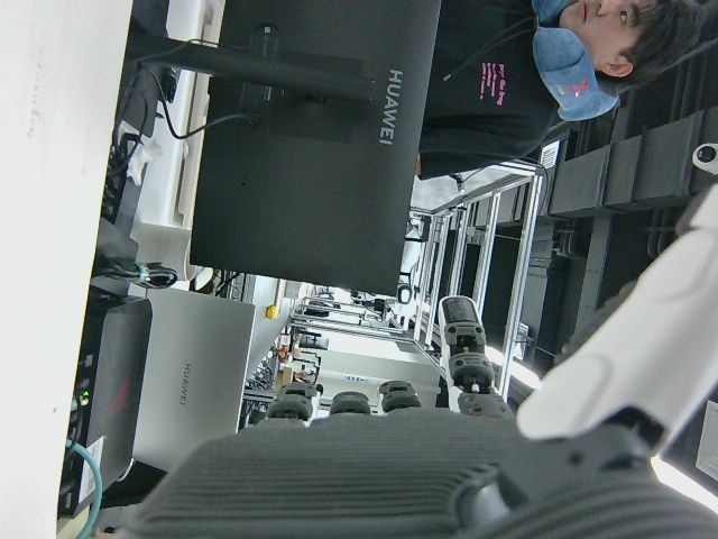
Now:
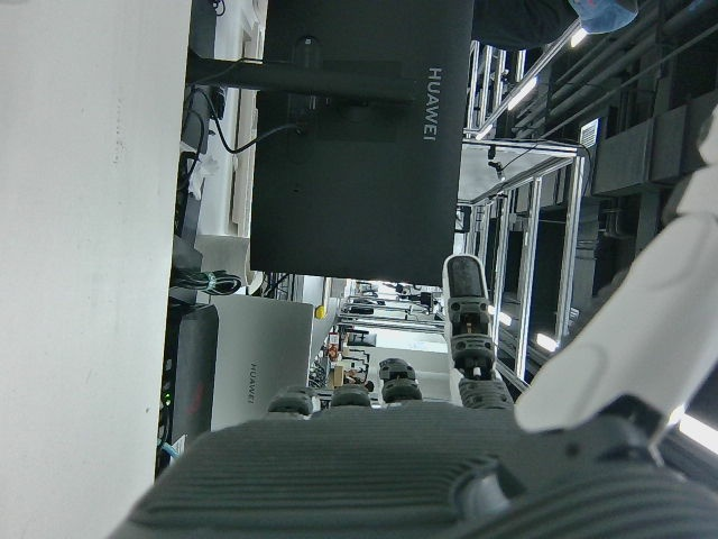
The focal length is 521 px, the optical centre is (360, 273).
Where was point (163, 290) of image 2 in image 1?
[82, 279]
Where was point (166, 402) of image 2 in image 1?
[83, 401]
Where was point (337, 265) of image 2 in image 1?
[285, 265]
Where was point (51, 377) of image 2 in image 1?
out of view
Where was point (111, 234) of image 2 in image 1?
[19, 213]
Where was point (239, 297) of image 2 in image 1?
[176, 291]
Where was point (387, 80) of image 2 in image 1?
[346, 77]
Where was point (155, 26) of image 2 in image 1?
out of view
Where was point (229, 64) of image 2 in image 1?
[180, 43]
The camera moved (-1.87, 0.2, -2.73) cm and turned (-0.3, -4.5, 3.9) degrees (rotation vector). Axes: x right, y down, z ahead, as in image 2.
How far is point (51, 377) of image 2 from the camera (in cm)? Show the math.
Same point in image 1: out of view, so can't triangulate
Depth ~ 36.9 cm
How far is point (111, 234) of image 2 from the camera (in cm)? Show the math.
Same point in image 1: (19, 213)
Lens distortion: small
Without the rotation = (19, 213) rotated by (0.3, 4.5, -3.9) degrees = (71, 234)
Shift in x = 71 - 111 = -40 px
Pixels from centre = 71 - 360 = -289 px
Depth = (focal length * move right - pixels from centre * move ahead) / shift = (521 * (-1.87) - (-289) * (-2.73)) / (-40) = (-974.27 - 788.97) / (-40) = -1763.24 / (-40) = 44.1 cm
